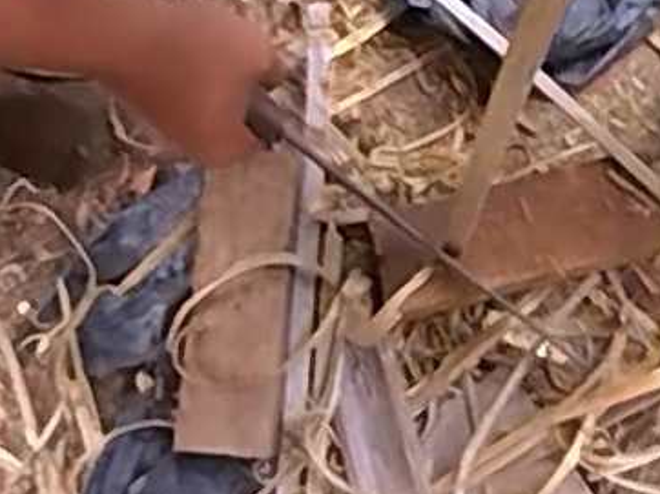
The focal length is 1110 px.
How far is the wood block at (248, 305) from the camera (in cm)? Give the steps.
Opposite edges: (254, 153), (224, 455)
Real size ≈ 17.9 cm
Size in pixels = √((254 - 224)² + (455 - 153)²) = 303 px
Depth = focal length × real size / size in pixels = 1110 × 17.9 / 303 = 65.6 cm
